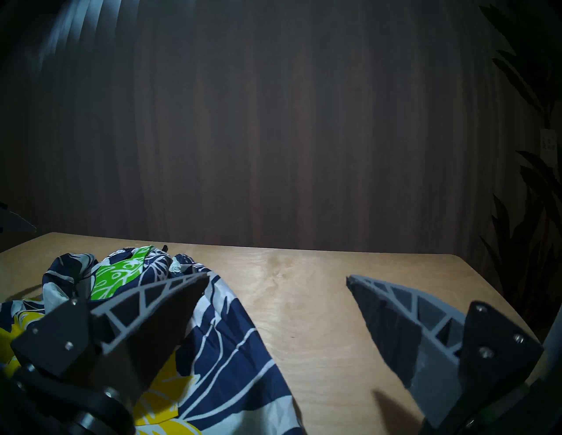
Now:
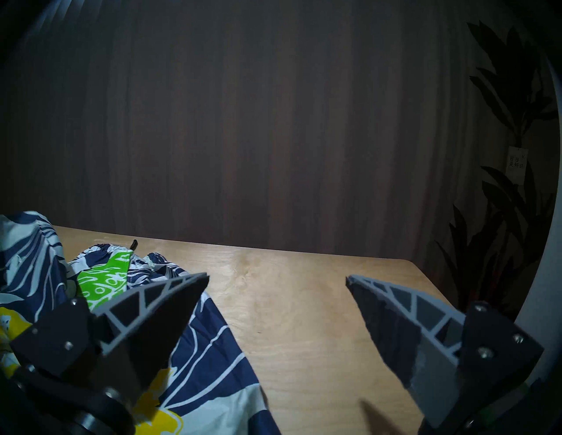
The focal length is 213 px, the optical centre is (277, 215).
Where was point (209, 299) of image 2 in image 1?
[235, 300]
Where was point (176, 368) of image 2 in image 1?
[199, 376]
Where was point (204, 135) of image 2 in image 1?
[229, 141]
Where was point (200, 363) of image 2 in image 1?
[225, 370]
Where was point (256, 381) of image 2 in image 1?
[288, 392]
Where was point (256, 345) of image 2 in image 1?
[289, 351]
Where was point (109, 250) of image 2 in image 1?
[133, 252]
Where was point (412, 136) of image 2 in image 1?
[444, 123]
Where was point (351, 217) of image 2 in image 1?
[386, 214]
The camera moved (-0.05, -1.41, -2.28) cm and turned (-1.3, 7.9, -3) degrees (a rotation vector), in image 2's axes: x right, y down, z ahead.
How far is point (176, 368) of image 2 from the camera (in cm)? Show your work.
Match in image 1: (199, 376)
Lens distortion: too large to triangulate
Estimated depth ≈ 17.8 cm
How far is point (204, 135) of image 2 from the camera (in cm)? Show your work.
Match in image 1: (229, 141)
Lens distortion: small
With the camera's turn undone = (229, 141) rotated by (1.3, -7.9, 3) degrees = (201, 129)
Parallax in y = 129 - 135 = -6 px, too small to triangulate
Estimated depth ≈ 93.2 cm
